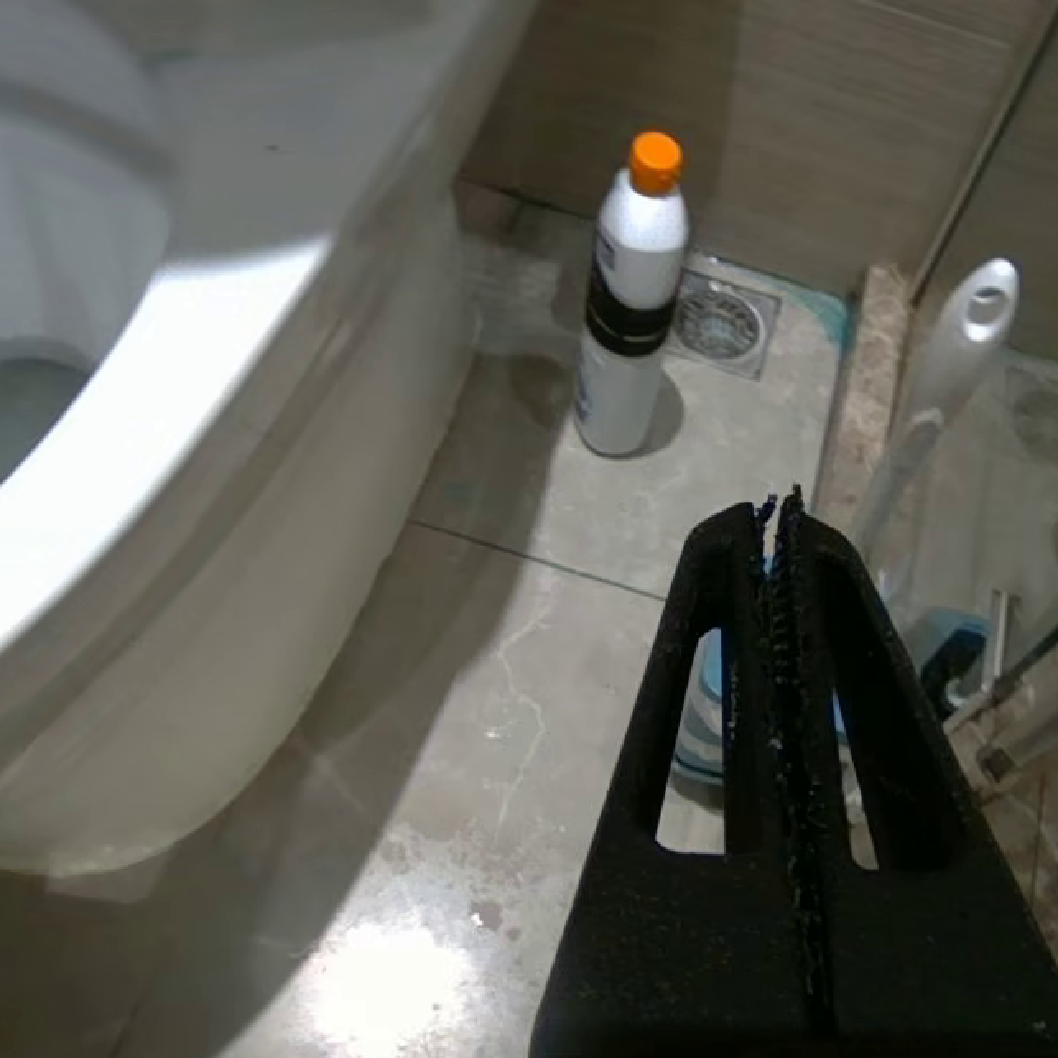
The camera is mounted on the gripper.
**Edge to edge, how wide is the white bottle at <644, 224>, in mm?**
58 mm

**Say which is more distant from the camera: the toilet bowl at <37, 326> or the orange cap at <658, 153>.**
The orange cap

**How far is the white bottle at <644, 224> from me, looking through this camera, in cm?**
67.0 cm

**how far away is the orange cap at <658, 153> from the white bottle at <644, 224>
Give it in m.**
0.043 m

